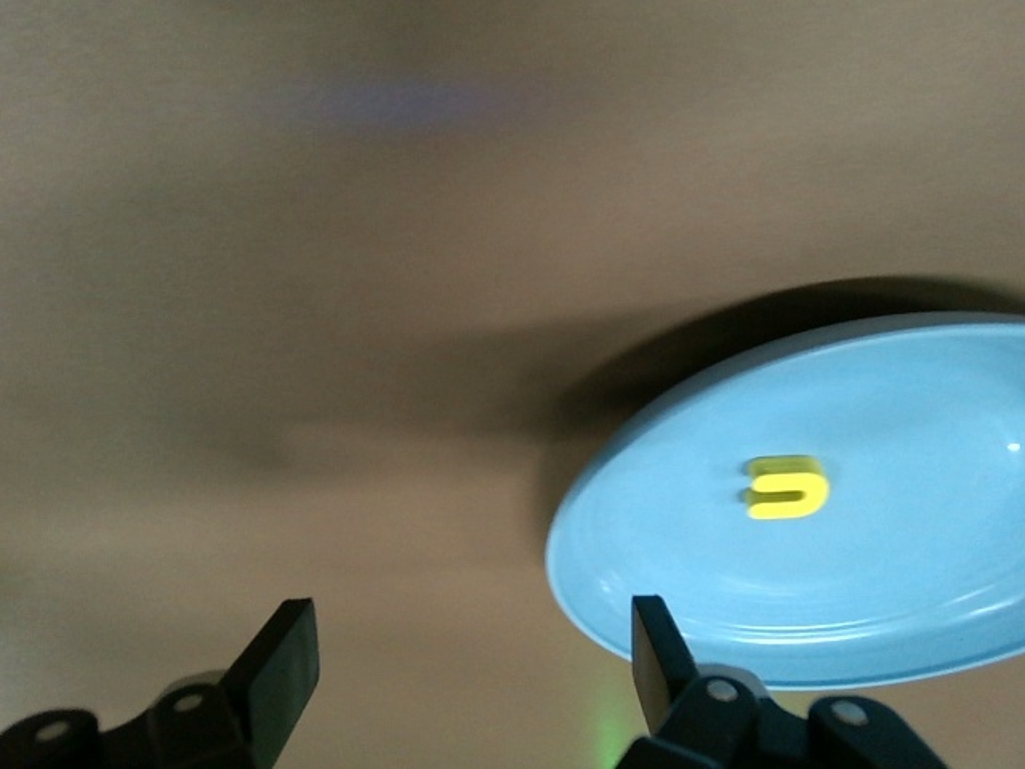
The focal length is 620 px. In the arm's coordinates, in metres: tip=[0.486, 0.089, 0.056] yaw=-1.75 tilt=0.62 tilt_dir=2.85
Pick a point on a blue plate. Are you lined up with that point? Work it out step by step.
Blue plate: pixel (897, 595)
Going straight down, the gripper lands at: (496, 444)
Offset right in the image ≈ 0.158 m
Offset up in the image ≈ -0.069 m
Image right, in the arm's axes = (cos(yaw), sin(yaw)) = (cos(-1.75), sin(-1.75)) = (-0.178, -0.984)
Image up, in the arm's axes = (-sin(yaw), cos(yaw)) = (0.984, -0.178)
Move = offset right × image right + offset up × image up = 0.158 × (-0.178, -0.984) + (-0.069) × (0.984, -0.178) = (-0.096, -0.143) m
New position = tip + move = (0.486, 0.089) + (-0.096, -0.143) = (0.390, -0.054) m
Length of the move = √((-0.096)² + (-0.143)²) = 0.172 m
Lined up (within 0.02 m)? 0.172 ≥ 0.02, so no
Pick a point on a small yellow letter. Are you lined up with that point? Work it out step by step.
Small yellow letter: pixel (785, 489)
Going straight down, the gripper lands at: (496, 444)
Offset right in the image ≈ 0.094 m
Offset up in the image ≈ -0.002 m
Image right, in the arm's axes = (cos(yaw), sin(yaw)) = (cos(-1.75), sin(-1.75)) = (-0.178, -0.984)
Image up, in the arm's axes = (-sin(yaw), cos(yaw)) = (0.984, -0.178)
Move = offset right × image right + offset up × image up = 0.094 × (-0.178, -0.984) + (-0.002) × (0.984, -0.178) = (-0.019, -0.092) m
New position = tip + move = (0.486, 0.089) + (-0.019, -0.092) = (0.467, -0.003) m
Length of the move = √((-0.019)² + (-0.092)²) = 0.094 m
Lined up (within 0.02 m)? 0.094 ≥ 0.02, so no
